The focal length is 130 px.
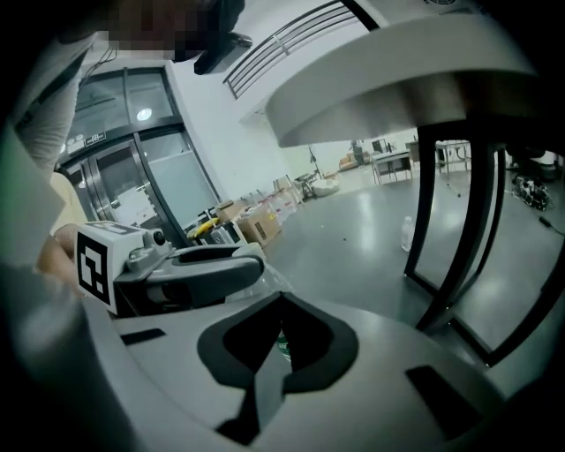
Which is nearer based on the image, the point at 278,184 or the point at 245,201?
the point at 245,201

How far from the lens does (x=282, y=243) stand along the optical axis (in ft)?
5.492

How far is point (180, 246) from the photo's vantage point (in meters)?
1.753

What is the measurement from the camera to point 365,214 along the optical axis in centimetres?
140.6

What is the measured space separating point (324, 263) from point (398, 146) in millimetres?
7174

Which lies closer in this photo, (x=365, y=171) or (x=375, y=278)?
(x=375, y=278)

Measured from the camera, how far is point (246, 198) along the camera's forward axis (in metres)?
2.117

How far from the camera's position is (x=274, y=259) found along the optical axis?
1.392m

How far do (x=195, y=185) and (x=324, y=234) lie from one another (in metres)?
2.259

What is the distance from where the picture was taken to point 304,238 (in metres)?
1.538

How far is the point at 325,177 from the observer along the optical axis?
4.492m

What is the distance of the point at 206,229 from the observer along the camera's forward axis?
1902 millimetres

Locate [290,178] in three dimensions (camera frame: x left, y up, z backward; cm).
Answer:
(-20.4, 151.9, -398.5)

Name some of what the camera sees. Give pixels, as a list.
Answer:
- clear bottle (407,234)

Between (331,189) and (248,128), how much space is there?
2730 mm

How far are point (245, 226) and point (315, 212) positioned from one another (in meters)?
1.176

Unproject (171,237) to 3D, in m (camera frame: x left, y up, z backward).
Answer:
(1.707, -0.144, -1.659)

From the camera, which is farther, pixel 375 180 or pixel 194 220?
pixel 375 180
